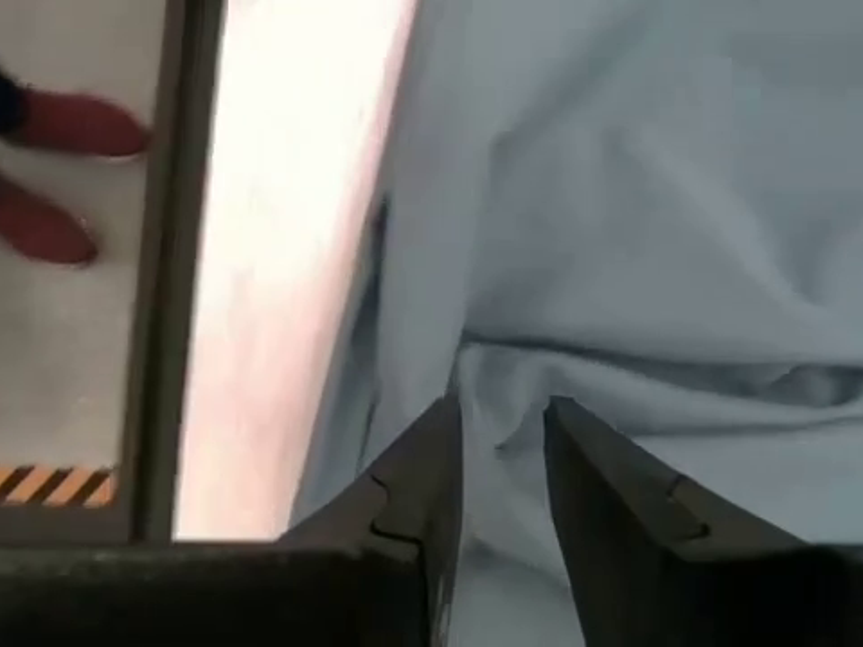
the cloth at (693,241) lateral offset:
8 centimetres right
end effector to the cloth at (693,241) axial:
11 centimetres
